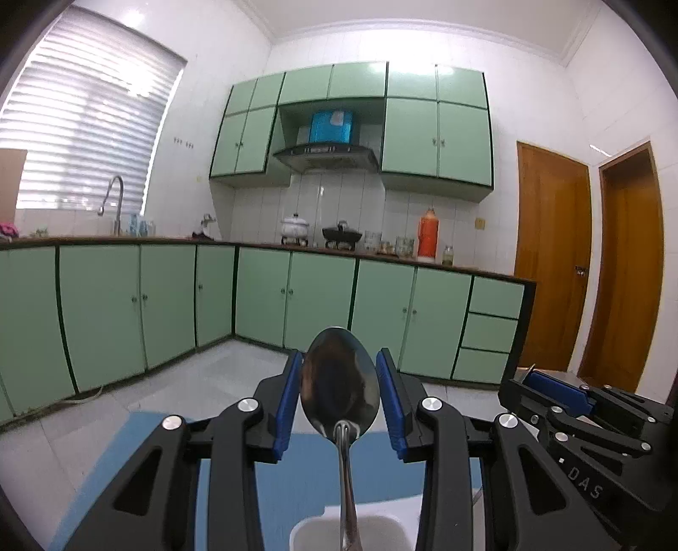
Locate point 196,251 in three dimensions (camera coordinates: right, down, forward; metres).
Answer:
(-0.888, -0.235, 1.437)

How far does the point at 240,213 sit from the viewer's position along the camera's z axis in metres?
2.40

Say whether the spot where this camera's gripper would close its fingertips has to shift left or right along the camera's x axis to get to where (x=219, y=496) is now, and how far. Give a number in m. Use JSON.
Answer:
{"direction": "left", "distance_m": 0.026}

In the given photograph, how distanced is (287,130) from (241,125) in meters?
0.42

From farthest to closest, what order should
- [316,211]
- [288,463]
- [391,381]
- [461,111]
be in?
[316,211], [461,111], [288,463], [391,381]

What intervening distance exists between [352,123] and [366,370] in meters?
2.16

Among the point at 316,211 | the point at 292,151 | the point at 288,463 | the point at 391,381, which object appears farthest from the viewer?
the point at 316,211

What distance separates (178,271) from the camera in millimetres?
1306

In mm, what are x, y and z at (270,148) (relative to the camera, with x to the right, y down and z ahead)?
(-547, -1131, 1821)

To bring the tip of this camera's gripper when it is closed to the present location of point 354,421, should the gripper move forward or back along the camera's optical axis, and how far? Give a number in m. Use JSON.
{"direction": "back", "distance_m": 0.038}

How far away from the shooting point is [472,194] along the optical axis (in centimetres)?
162.6

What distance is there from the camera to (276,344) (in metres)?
1.84

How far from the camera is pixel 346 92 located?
1563 millimetres

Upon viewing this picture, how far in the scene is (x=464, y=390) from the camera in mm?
1469

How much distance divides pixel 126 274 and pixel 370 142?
2054mm

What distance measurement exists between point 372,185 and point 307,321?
1221 millimetres

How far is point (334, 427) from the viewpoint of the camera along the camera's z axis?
90 millimetres

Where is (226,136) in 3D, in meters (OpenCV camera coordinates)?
(-1.012, -1.373, 1.887)

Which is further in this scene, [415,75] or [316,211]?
[316,211]

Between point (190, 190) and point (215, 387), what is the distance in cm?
159.2

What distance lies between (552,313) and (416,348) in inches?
55.54

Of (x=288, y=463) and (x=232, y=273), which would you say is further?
(x=232, y=273)

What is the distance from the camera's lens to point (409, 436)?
65mm

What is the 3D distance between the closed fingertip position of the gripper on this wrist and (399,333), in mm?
1515

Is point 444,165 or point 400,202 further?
point 400,202

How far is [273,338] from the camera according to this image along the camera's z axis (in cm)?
184.4

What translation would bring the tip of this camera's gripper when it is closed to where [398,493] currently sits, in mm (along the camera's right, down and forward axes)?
(74, 219, 113)
